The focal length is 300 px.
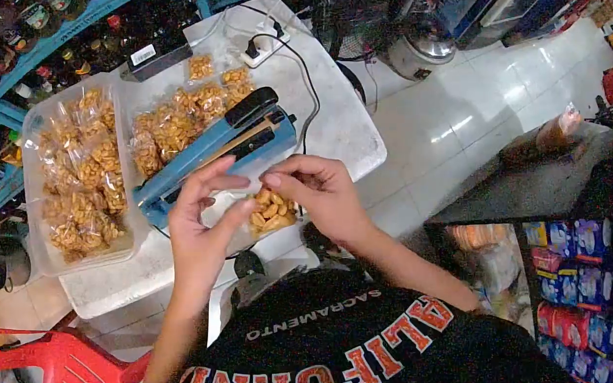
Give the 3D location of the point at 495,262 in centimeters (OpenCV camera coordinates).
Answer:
(71.6, 25.4, 94.1)

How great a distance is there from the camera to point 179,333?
0.773 feet

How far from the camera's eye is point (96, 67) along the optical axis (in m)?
0.581

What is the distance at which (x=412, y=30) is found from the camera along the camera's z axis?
1207 millimetres

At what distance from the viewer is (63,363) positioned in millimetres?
703

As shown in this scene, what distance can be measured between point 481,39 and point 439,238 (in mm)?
1143

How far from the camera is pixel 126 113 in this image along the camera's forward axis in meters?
0.502

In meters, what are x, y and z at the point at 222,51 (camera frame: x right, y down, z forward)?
(-0.164, -0.293, 0.558)

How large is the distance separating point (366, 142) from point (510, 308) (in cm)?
93.5

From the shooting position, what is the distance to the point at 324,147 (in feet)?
1.799

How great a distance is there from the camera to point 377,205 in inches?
50.53

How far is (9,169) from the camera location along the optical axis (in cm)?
71.4

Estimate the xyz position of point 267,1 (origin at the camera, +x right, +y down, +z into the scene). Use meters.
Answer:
(-0.071, -0.437, 0.588)

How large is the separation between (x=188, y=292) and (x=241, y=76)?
43.6 centimetres

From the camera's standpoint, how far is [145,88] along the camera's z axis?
517 millimetres
